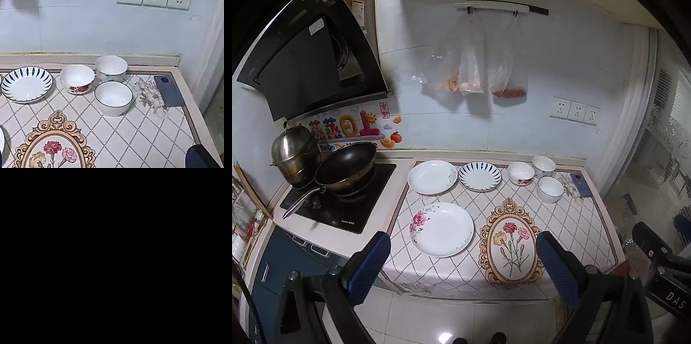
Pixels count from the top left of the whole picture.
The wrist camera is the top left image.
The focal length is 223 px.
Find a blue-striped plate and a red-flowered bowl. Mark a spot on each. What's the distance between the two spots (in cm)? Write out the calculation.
Blue-striped plate: pixel (27, 84), depth ≈ 76.1 cm
Red-flowered bowl: pixel (77, 78), depth ≈ 74.3 cm
Gap in the image plane ≈ 18.2 cm
Depth gap = 76.1 - 74.3 = 1.8 cm
Total distance = √(gap in the image plane² + depth gap²) = √(18.2² + 1.8²) = 18.3 cm
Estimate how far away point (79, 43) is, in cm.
81.8
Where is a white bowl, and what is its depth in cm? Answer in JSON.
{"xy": [111, 68], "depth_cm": 75.5}
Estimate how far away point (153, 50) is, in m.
0.852
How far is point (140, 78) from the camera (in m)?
0.818
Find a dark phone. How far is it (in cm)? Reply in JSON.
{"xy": [169, 90], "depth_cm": 76.2}
